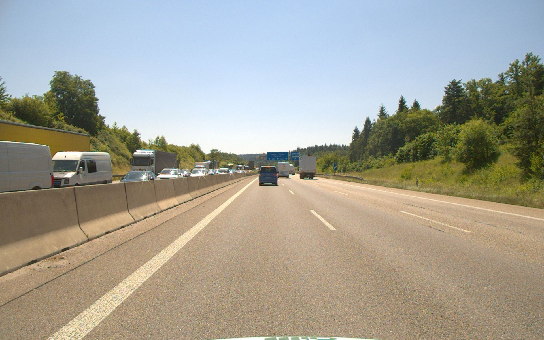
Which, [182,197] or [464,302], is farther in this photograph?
[182,197]

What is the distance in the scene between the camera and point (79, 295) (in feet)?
18.1

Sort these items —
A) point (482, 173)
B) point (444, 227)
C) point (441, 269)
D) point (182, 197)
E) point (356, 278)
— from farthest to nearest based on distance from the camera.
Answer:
point (482, 173)
point (182, 197)
point (444, 227)
point (441, 269)
point (356, 278)

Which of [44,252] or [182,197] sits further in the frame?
[182,197]

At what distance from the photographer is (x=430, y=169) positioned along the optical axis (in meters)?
48.8

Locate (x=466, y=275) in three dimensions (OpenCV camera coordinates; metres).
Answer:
(2.79, 1.51, 6.70)

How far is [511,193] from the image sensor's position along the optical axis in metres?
24.0

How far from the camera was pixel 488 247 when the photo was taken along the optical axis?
30.3ft

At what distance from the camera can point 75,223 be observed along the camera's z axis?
955cm

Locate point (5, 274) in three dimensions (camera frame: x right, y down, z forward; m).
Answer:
(-3.90, 1.46, 6.57)

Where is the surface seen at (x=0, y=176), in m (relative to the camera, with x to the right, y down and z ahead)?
(-10.26, 0.34, 17.01)

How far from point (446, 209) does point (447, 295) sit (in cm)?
1364

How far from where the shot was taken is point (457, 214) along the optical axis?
16.3 meters

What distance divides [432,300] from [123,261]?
15.9ft

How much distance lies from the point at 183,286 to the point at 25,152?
1544cm

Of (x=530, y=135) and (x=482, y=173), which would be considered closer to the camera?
(x=530, y=135)

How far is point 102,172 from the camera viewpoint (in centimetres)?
3028

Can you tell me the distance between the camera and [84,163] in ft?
98.4

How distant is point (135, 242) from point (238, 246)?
2251 mm

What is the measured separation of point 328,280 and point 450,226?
24.9 ft

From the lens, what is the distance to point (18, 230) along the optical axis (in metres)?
7.38

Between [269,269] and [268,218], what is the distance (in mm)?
7667

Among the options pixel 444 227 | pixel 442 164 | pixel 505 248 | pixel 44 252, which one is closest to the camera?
pixel 44 252
